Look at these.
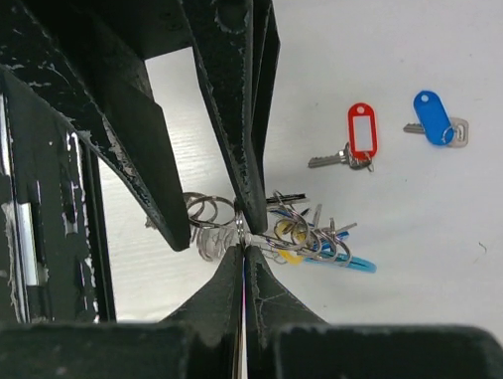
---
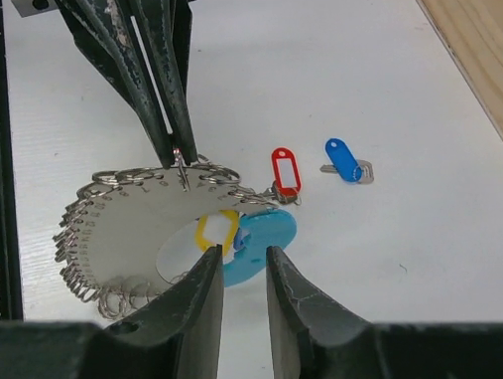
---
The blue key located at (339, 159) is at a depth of 36.7 cm.
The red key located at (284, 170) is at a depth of 35.4 cm.
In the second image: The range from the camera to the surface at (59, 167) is 31.6 cm.
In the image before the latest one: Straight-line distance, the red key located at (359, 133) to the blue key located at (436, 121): 6.3 cm.
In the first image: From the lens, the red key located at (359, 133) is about 32.3 cm away.
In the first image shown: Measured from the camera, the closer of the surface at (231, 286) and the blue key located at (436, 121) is the surface at (231, 286).
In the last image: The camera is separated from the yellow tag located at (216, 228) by 19.2 cm.
